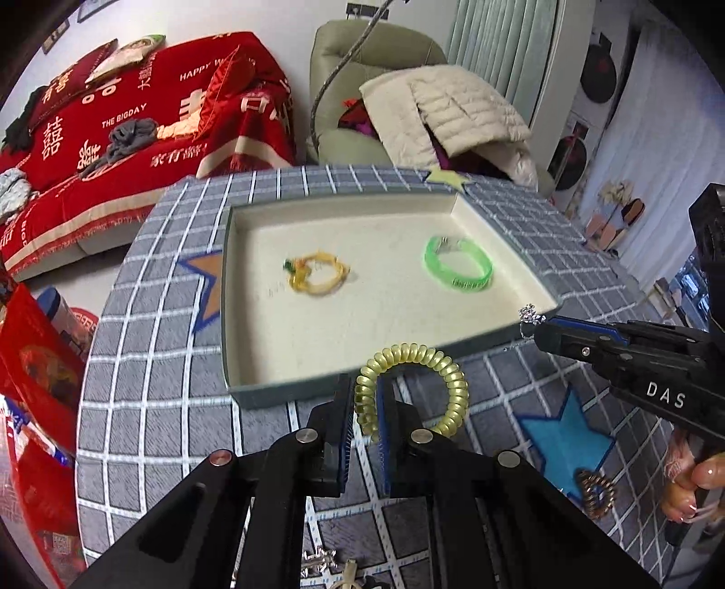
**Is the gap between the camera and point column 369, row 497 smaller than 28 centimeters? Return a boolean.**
True

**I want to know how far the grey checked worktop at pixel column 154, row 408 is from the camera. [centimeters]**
15.1

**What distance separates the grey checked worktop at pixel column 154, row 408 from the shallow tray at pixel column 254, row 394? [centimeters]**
9.1

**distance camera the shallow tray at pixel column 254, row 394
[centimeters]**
14.8

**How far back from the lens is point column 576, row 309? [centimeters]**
27.4

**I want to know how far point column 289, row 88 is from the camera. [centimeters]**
109.4

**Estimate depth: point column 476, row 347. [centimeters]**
20.6

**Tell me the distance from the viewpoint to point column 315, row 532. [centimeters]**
12.2

